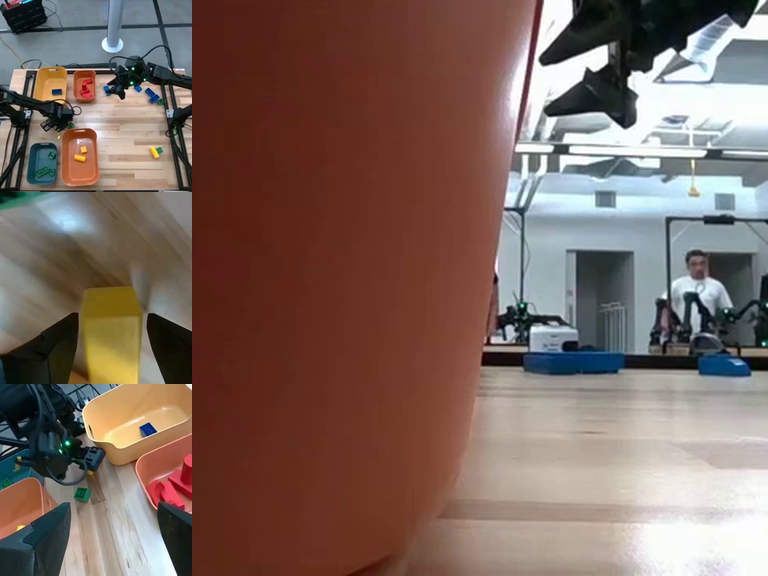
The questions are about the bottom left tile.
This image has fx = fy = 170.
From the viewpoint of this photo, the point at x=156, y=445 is forty-two centimetres away.
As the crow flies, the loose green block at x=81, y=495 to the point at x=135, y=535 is sixteen centimetres.
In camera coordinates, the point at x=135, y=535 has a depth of thirty-six centimetres.
